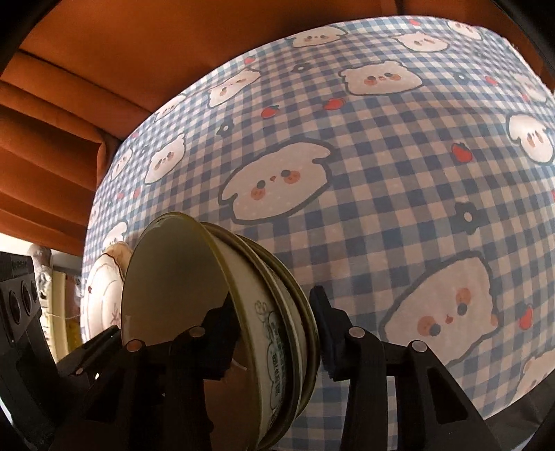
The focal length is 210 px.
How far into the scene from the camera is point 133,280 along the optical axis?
11.7 centimetres

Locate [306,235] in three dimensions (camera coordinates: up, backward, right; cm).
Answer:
(0.2, -17.2, 2.5)

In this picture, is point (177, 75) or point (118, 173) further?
point (118, 173)

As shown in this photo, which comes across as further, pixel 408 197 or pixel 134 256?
pixel 408 197

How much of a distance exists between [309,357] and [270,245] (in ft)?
0.377

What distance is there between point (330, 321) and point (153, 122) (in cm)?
52.4

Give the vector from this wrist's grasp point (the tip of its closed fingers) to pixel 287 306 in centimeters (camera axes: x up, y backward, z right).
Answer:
(1.1, 5.1, 0.3)

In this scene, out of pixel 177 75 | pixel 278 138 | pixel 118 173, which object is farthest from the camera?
pixel 118 173

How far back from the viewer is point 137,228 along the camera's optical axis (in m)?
0.281

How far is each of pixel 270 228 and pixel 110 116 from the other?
51.6 cm

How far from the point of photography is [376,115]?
0.172 metres

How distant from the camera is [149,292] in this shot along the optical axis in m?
0.122

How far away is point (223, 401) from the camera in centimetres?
9.7

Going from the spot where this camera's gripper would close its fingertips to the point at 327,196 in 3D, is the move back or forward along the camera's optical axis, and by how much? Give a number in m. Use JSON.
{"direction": "forward", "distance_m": 0.044}

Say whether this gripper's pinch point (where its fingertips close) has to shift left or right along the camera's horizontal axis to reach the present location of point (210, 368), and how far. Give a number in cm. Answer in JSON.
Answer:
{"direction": "left", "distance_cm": 2.4}

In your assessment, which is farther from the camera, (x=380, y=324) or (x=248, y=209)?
(x=248, y=209)

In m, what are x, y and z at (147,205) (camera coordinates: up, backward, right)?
(0.049, -0.284, -0.197)

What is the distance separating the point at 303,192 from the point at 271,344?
0.143 m

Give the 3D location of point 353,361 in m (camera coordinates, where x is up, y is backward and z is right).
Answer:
(-0.044, -0.064, 0.028)

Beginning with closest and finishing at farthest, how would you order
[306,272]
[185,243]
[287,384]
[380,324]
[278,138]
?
[287,384], [185,243], [380,324], [306,272], [278,138]

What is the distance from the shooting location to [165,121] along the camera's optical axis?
0.347 metres

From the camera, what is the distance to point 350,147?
6.90 inches

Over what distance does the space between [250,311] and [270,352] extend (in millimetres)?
16

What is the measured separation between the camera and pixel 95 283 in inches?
9.26

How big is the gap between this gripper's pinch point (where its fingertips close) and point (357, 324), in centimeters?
6.5

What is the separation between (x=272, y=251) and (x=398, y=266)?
10.2 centimetres

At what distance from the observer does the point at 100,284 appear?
0.236m
